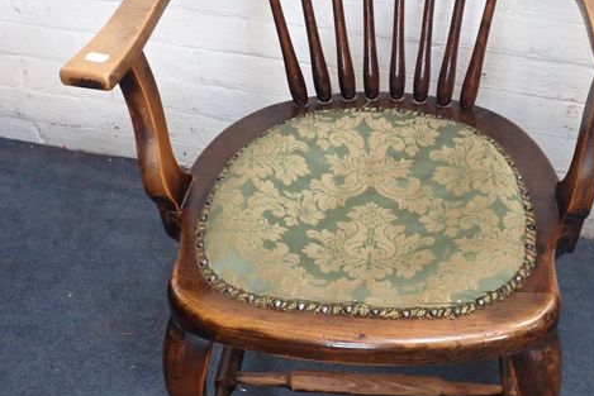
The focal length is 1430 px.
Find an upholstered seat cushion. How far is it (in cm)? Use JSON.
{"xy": [369, 218], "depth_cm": 166.7}
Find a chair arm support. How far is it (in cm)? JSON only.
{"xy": [585, 163], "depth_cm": 156.1}
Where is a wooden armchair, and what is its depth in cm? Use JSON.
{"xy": [370, 158], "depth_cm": 174.4}
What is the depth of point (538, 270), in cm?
158.8
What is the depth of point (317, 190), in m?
1.70
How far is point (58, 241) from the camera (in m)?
2.22
